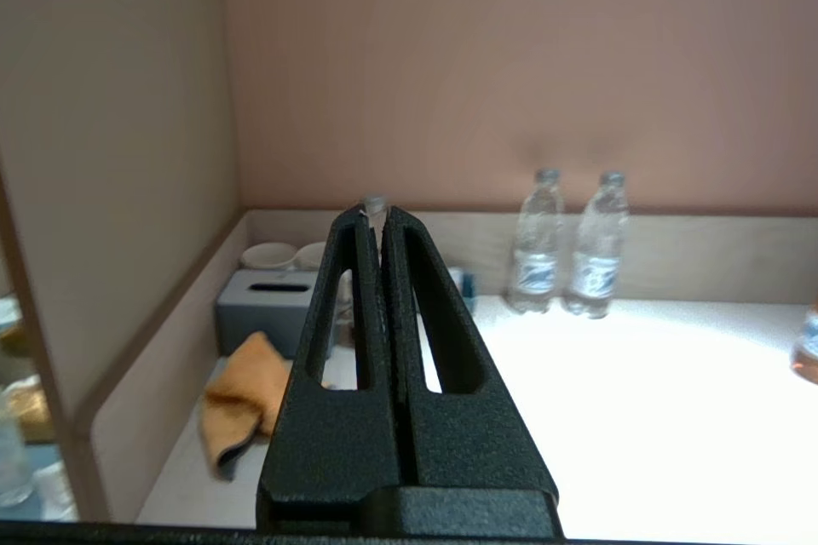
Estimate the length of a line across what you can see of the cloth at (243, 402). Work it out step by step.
Actual size ≈ 14.4 cm
Endpoints: (202, 444), (286, 360)
Size in pixels = √((286 − 202)² + (444 − 360)²) = 119 px
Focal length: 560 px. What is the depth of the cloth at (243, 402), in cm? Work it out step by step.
Distance = focal length × actual size ÷ size in pixels = 560 × 14.4 ÷ 119 = 67.8 cm
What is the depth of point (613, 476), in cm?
59.0
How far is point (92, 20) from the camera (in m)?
0.474
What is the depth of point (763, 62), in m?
0.770
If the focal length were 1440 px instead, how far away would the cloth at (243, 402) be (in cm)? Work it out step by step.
Distance = focal length × actual size ÷ size in pixels = 1440 × 14.4 ÷ 119 = 174.3 cm
